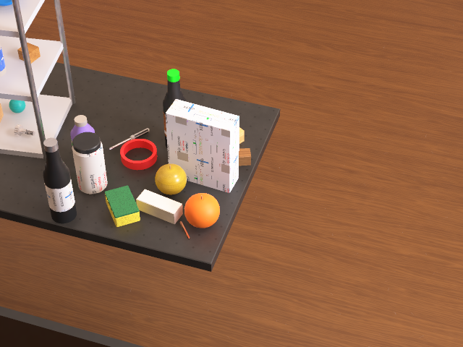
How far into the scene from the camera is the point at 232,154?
80.18 inches

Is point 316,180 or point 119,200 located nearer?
point 119,200

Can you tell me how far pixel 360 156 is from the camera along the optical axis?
11.297ft

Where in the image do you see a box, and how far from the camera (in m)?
(204,144), 2.026 m

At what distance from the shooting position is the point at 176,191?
2.072 m

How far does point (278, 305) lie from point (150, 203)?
1.018 metres

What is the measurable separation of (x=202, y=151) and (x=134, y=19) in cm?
223.1

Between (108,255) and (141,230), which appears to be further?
(108,255)

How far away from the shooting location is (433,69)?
3.862 m

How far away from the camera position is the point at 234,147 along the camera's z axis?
2037 millimetres

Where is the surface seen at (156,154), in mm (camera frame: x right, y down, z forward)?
(-190, -49, 2183)

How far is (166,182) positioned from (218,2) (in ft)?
7.733

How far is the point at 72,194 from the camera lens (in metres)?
2.000

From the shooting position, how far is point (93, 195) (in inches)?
82.60

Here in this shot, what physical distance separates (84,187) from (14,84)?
0.989 feet

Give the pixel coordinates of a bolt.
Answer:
[21, 130]

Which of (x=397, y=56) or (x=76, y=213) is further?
(x=397, y=56)

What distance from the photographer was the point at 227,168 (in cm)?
205.0

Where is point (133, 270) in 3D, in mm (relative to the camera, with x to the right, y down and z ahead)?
(-344, 338, 3016)
